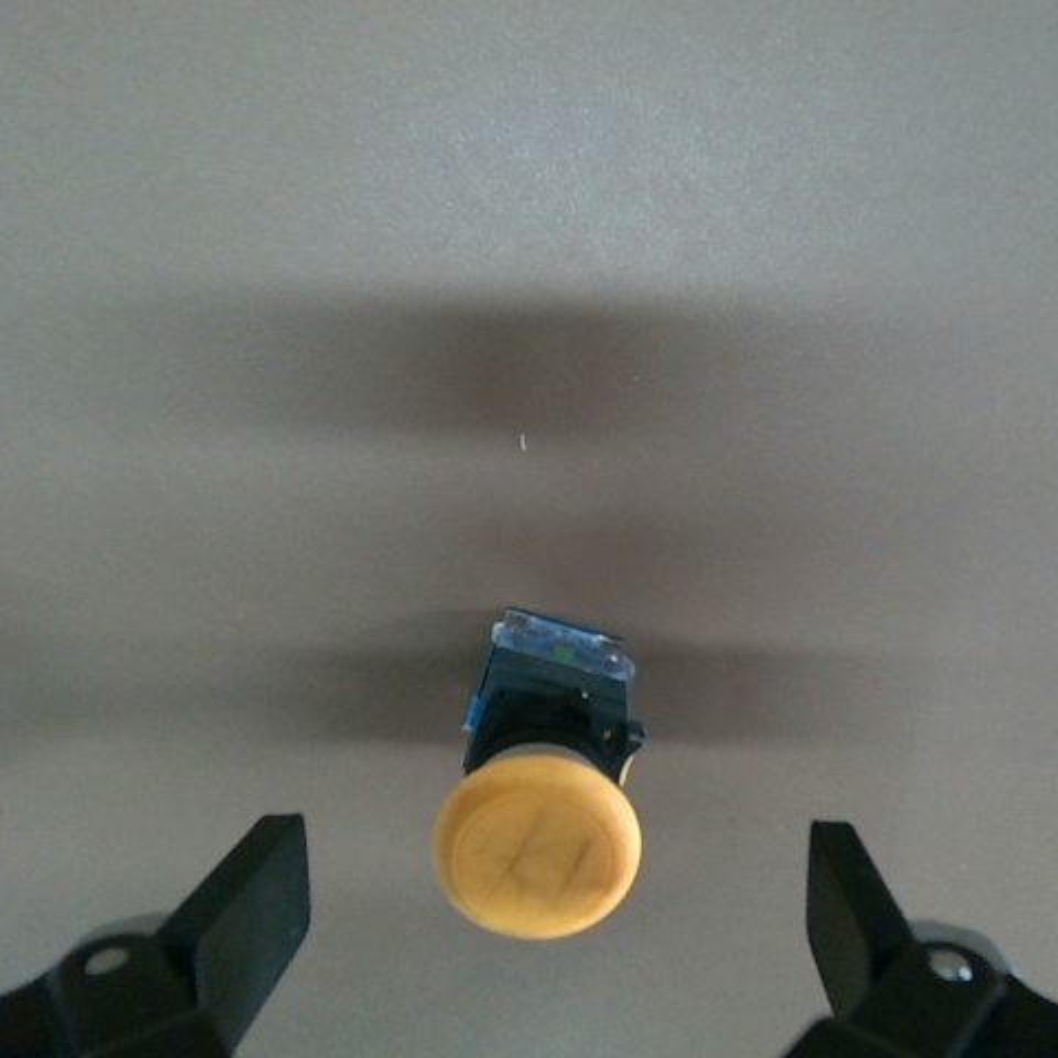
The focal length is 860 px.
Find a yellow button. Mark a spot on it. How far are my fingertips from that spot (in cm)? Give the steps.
Where the fingertips would meet: pixel (566, 843), depth ≈ 16.4 cm
Yellow button: pixel (536, 843), depth ≈ 15.5 cm
Forward = object depth - fingertip depth = 15.5 - 16.4 = -0.9 cm
Right of the fingertips ≈ -0.5 cm
Down from the fingertips ≈ -0.3 cm
Straight-line distance = √(forward² + right² + down²) = √((-0.9)² + (-0.5)² + (-0.3)²) = 1.1 cm
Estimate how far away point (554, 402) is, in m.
0.210
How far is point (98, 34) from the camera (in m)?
0.182
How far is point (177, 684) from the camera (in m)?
0.226
